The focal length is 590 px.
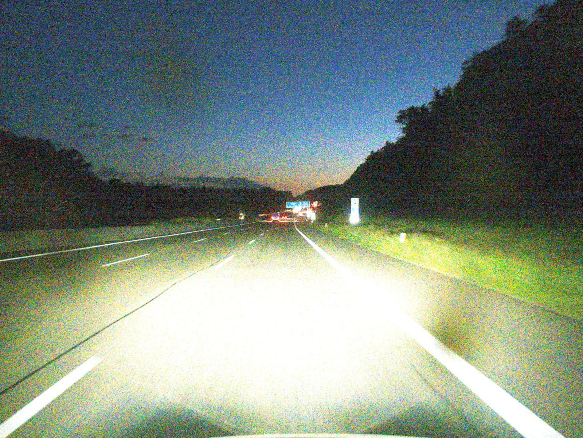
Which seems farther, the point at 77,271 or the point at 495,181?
the point at 495,181

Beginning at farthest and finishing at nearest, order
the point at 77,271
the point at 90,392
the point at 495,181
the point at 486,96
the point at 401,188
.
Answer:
the point at 401,188 > the point at 486,96 > the point at 495,181 > the point at 77,271 > the point at 90,392

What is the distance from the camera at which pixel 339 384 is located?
557 cm

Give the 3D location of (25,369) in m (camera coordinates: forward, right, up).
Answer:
(6.00, -2.70, -1.45)

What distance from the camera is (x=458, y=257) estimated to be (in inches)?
699

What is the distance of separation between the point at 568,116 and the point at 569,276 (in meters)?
19.9

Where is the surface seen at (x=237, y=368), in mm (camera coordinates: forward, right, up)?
(6147, -564, -1482)

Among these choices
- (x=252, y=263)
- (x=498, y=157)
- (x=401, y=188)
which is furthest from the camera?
(x=401, y=188)

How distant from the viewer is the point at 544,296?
36.9ft

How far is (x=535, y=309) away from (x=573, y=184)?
461 inches

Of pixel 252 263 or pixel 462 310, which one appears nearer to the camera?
pixel 462 310

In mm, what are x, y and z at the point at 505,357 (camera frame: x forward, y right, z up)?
(6836, 2496, -1539)

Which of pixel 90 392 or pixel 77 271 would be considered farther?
pixel 77 271

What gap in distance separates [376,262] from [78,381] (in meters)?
17.0

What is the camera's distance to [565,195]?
19772 mm

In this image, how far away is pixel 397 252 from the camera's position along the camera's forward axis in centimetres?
2535

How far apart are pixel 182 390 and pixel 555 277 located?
349 inches

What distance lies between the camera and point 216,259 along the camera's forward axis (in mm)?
23018

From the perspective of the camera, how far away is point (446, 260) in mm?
18532

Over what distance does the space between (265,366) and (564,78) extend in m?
27.1

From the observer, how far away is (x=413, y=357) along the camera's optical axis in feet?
22.0

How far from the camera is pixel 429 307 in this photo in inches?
421

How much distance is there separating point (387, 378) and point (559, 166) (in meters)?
22.9
